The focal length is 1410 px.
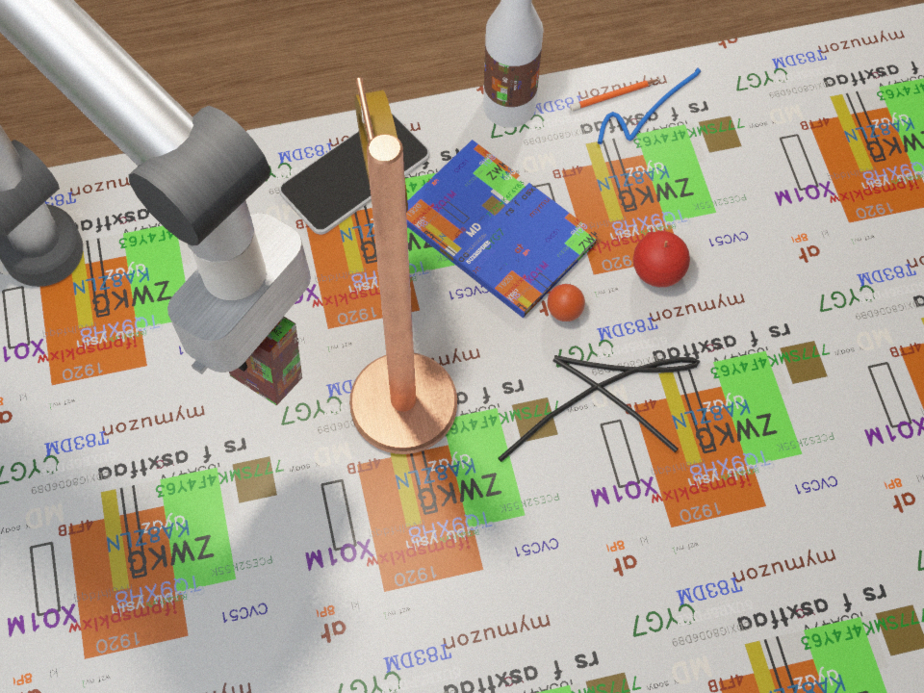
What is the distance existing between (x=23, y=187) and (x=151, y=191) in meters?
0.49

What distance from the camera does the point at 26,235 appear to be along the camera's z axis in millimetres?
1438

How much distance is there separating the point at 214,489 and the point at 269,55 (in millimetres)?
1160

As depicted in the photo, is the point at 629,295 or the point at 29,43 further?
the point at 629,295

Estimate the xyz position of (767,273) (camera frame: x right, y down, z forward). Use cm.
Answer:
(32.8, -7.8, 151.8)

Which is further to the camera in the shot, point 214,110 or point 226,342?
point 226,342

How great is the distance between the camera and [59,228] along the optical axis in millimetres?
1494

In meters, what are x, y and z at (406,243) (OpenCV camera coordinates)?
(-0.044, -0.082, 1.135)

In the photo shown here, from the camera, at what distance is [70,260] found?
1491 millimetres

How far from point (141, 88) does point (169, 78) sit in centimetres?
146.9

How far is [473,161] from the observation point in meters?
1.56

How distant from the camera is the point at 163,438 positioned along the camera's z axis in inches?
56.40

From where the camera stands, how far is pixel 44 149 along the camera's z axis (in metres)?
2.30

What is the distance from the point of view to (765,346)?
1.48m

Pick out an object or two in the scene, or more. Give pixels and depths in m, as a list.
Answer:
- pen [612,94]: 1.606 m

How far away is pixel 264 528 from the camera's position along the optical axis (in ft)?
4.57

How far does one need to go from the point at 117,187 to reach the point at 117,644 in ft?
1.67

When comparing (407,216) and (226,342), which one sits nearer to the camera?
(226,342)
